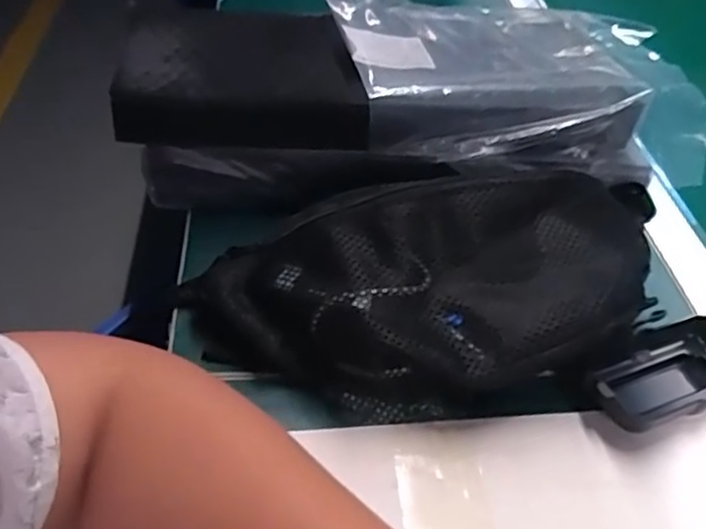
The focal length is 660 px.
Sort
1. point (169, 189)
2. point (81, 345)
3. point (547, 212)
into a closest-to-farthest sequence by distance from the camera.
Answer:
1. point (81, 345)
2. point (547, 212)
3. point (169, 189)

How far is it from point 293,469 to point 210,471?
3.4cm

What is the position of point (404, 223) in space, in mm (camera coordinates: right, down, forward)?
(30, -24, 380)

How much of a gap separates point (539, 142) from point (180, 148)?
0.792ft

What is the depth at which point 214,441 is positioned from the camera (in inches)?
11.07

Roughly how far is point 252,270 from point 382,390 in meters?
0.103

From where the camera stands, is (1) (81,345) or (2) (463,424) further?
(2) (463,424)

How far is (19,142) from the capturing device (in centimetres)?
151.8

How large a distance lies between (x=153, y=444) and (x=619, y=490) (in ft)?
0.786

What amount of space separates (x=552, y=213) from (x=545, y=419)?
12.1cm

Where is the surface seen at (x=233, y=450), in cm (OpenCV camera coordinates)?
(-5.1, 7.9, 28.0)

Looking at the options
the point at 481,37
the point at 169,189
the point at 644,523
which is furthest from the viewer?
the point at 481,37

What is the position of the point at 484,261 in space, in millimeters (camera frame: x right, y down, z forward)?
(76, -2, 380)

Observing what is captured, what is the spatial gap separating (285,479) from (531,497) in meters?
0.140

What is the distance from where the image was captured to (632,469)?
35.7cm

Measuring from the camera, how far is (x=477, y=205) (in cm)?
38.8

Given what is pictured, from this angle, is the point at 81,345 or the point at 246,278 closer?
the point at 81,345

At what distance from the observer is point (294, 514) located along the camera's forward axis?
0.858 ft

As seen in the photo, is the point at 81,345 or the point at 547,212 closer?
the point at 81,345

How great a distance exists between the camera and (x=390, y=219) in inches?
14.90

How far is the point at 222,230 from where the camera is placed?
0.482 meters

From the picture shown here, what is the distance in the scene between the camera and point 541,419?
37.5 cm

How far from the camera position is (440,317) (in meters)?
0.362
